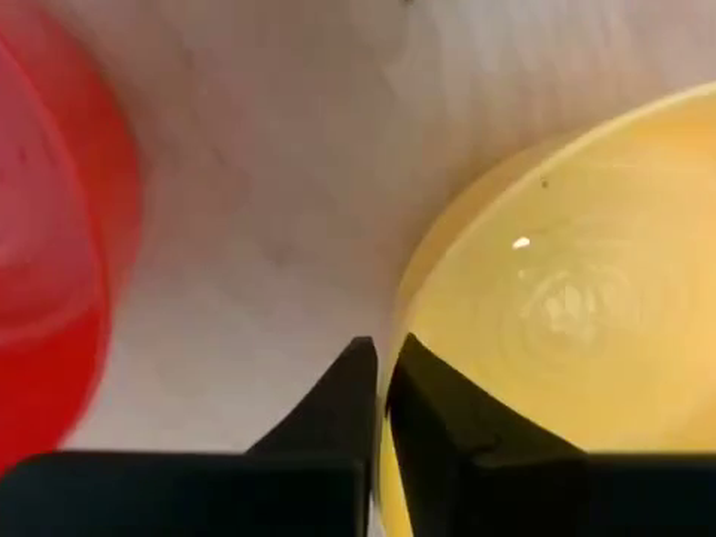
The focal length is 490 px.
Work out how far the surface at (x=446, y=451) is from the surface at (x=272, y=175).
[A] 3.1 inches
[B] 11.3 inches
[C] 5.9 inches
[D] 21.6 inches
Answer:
[A]
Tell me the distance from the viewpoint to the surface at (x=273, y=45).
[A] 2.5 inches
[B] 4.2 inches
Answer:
[B]
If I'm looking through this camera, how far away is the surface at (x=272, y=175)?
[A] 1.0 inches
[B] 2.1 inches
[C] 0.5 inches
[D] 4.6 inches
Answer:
[D]
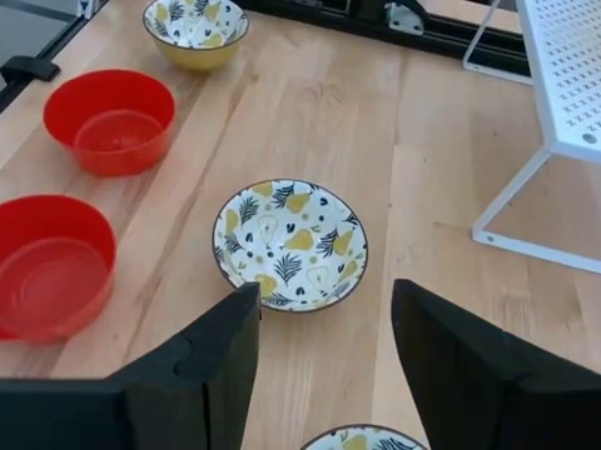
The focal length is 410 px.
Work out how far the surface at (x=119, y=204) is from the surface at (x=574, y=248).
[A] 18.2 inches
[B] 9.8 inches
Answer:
[A]
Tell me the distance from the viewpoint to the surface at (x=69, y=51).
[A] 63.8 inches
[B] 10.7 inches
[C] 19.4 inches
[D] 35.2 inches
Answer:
[C]
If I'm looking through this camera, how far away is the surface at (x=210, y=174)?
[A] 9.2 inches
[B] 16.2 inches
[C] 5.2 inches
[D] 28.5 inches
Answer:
[B]
